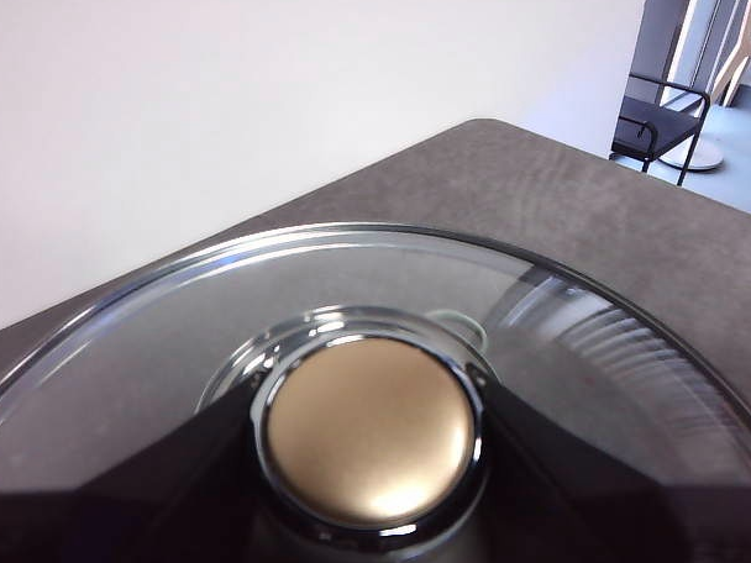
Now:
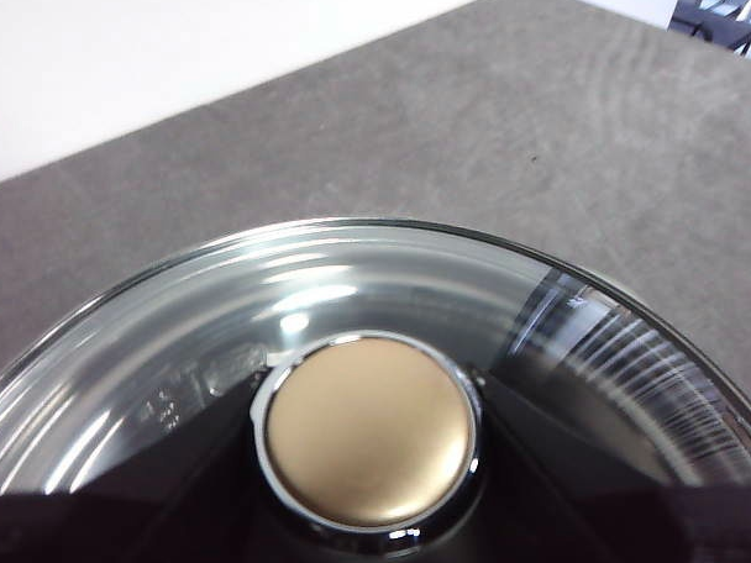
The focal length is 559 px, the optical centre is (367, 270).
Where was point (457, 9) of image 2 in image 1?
[431, 138]
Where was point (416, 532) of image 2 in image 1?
moved
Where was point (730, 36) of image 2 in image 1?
[675, 132]
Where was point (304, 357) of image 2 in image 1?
moved
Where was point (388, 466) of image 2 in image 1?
moved
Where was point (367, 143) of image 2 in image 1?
hidden
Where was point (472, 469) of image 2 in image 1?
moved
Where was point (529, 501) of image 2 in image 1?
on the gripper
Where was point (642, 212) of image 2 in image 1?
hidden
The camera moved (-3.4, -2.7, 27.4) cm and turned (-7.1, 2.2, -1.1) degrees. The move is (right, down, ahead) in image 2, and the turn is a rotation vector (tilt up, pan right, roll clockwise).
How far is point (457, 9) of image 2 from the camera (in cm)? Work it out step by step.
Match in image 1: (431, 138)
Lens distortion: small
Without the rotation = (431, 138) rotated by (7.1, -2.2, 1.1) degrees = (415, 64)
Disparity in y = 64 − 9 = 55 px
Pixels from centre = 64 − 270 = -206 px
Depth = (focal length × move down − pixels from centre × move ahead) / disparity = (559 × (-2.7) − (-206) × 27.4) / 55 = (-1509.3 − (-5644.4)) / 55 = 4135.1 / 55 = 75.2 cm
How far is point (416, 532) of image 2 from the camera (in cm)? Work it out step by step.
Match in image 1: it moved, so can't triangulate
Depth ≈ 9.1 cm
